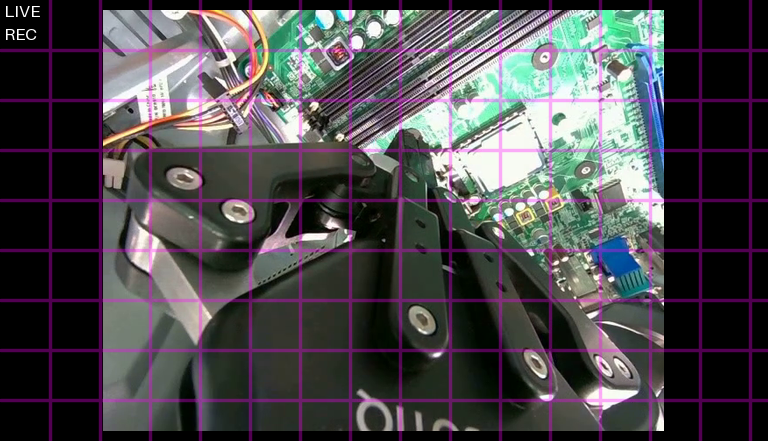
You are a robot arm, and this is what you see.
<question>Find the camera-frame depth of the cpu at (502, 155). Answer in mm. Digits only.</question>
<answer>189</answer>
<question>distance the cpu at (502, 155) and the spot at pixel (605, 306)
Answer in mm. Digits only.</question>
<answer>108</answer>
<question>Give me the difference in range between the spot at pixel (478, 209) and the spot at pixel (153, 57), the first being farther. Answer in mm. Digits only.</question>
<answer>102</answer>
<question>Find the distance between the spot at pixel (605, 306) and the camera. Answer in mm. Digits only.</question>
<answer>201</answer>
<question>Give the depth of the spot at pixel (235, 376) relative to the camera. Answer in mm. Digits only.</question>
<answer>51</answer>
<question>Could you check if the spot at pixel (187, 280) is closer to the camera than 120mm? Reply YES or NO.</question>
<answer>YES</answer>
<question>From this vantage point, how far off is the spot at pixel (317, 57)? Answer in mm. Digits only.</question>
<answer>162</answer>
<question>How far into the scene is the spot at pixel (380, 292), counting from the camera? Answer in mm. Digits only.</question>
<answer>76</answer>
